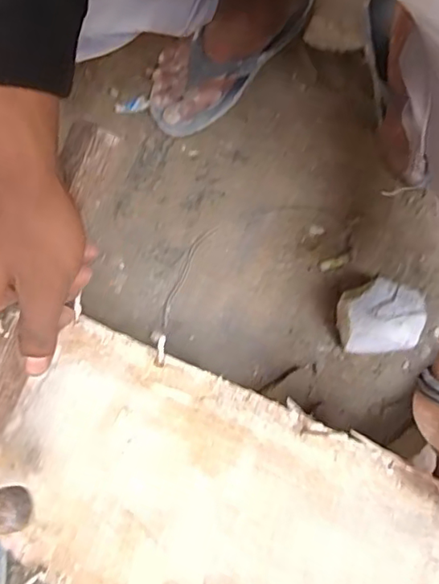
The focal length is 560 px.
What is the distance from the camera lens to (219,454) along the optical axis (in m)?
0.447

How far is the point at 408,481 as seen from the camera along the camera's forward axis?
1.312 feet

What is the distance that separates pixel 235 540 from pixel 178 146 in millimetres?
492

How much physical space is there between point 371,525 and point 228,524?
10.0 centimetres

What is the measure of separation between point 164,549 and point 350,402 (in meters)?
0.311

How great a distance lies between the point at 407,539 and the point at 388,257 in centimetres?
40.2

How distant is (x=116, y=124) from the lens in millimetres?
735

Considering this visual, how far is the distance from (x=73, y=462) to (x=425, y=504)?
27.5 centimetres

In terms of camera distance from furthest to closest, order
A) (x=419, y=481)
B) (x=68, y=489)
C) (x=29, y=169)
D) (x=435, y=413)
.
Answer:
(x=68, y=489) > (x=419, y=481) > (x=435, y=413) > (x=29, y=169)

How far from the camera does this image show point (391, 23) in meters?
0.701

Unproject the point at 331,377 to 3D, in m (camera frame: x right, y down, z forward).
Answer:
(0.130, 0.098, 0.686)

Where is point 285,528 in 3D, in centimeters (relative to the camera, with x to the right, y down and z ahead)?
(4.4, 16.3, 41.3)

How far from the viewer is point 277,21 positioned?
27.37 inches

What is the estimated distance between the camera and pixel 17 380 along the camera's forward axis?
34.6 cm

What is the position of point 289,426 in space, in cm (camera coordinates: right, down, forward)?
(5.1, 10.0, 43.7)

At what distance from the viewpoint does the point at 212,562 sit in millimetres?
422

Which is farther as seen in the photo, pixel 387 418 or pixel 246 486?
pixel 387 418

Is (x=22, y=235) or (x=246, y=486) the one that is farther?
(x=246, y=486)

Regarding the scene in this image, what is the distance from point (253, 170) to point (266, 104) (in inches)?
4.30

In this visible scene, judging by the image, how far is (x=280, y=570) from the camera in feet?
1.324

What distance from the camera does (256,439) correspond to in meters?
0.440

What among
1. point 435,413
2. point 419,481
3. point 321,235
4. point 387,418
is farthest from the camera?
point 321,235
